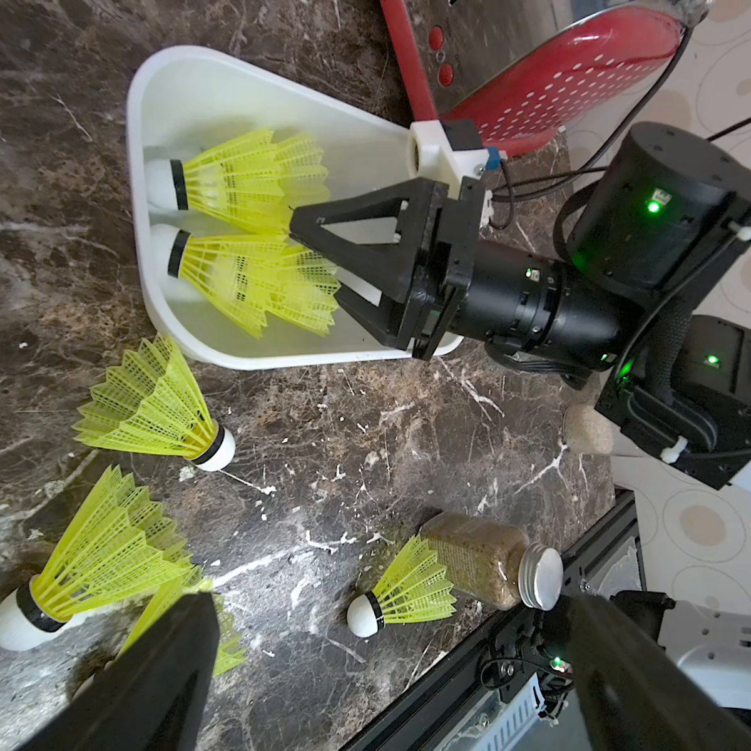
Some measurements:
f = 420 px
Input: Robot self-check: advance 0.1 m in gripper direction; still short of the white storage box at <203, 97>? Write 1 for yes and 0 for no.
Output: 1
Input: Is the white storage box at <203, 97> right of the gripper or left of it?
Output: Left
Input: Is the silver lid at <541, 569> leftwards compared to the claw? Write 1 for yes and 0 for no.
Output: 0
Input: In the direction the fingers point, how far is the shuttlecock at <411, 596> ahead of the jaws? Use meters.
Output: 0.153 m
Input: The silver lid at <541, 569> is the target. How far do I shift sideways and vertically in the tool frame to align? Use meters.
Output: 0.111 m to the right / 0.171 m down
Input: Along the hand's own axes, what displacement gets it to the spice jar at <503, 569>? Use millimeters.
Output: 86 mm to the right / 179 mm down / 159 mm forward
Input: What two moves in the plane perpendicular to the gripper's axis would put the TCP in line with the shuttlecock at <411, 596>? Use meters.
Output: 0.016 m to the right / 0.199 m down
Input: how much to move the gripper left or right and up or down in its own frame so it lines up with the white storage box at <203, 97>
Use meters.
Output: 0.108 m to the left / 0.112 m up
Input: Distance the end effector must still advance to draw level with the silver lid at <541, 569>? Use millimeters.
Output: 152 mm
